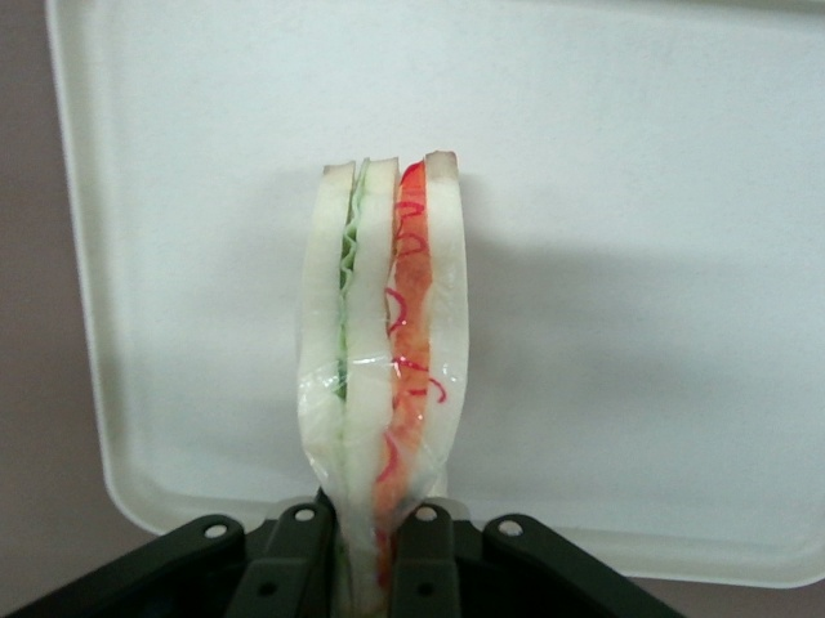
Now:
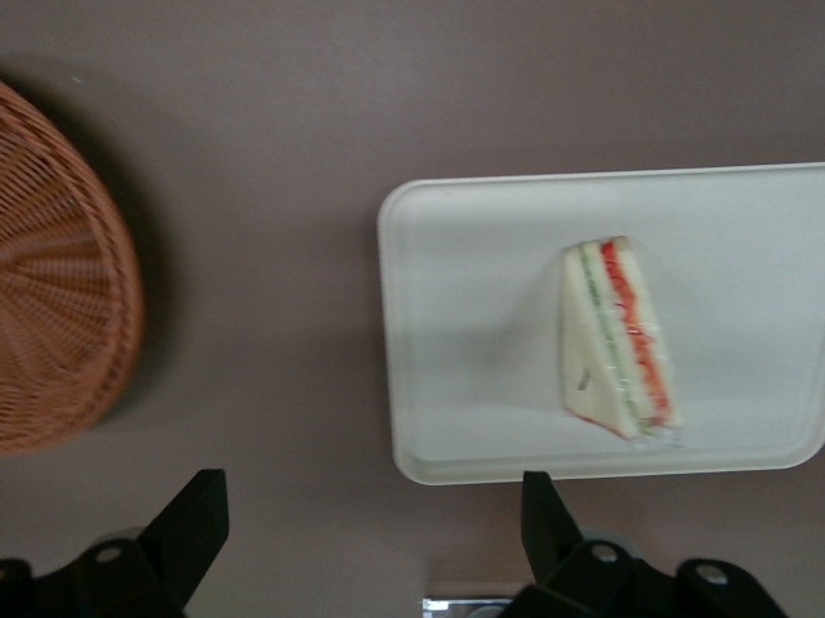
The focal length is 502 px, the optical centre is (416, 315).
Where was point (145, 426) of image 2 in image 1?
out of view
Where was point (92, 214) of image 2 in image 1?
out of view
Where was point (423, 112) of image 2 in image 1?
out of view
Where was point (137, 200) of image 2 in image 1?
out of view
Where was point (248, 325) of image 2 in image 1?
out of view
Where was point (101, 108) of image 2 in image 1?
out of view
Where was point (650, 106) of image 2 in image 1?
out of view
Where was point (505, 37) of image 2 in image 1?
out of view
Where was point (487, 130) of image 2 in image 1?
out of view
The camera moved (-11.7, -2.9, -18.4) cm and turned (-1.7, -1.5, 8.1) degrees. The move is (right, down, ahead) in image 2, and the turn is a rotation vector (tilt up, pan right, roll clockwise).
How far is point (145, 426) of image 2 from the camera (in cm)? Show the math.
Match in image 1: out of view, so can't triangulate
Depth ~ 43.6 cm
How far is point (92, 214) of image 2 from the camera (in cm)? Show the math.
Match in image 1: out of view, so can't triangulate
Depth ~ 31.8 cm
